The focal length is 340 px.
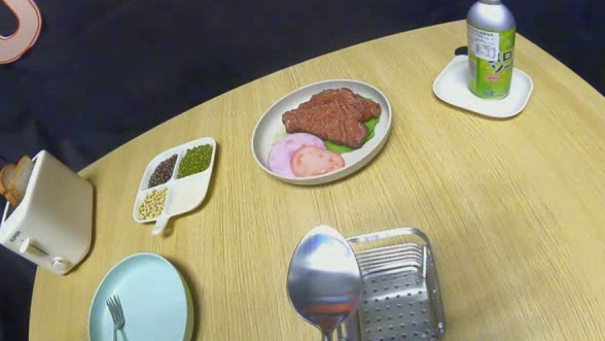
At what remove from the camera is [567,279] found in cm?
23.9

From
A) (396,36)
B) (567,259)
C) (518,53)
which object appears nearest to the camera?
(567,259)

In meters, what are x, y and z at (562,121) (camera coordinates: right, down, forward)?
(0.352, -0.094, 0.360)

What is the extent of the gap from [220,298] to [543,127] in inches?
19.17

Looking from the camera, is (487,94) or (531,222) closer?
(531,222)

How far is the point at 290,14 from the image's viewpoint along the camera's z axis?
2.069 feet

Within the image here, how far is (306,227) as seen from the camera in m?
0.388

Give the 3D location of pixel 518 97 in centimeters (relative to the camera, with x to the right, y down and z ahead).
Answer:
(30.6, -13.4, 40.8)

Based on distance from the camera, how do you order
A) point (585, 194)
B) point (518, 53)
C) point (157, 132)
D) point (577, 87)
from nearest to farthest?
point (585, 194) → point (577, 87) → point (518, 53) → point (157, 132)

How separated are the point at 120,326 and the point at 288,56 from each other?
67.2cm

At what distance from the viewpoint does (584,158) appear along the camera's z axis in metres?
0.314

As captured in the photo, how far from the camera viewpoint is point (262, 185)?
460 millimetres

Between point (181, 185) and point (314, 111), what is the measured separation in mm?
244

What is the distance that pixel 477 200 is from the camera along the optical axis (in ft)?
1.099

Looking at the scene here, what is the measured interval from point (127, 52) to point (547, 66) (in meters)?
0.841

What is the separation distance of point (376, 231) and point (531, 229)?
0.565ft

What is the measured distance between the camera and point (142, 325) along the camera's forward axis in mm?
371

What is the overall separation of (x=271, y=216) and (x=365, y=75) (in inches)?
12.79

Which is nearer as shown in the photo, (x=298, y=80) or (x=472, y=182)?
(x=472, y=182)

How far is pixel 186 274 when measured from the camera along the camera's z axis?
16.10 inches

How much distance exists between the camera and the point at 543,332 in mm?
216

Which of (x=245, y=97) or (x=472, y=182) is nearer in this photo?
(x=472, y=182)

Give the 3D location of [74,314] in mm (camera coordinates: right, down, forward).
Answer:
(-415, 269, 444)
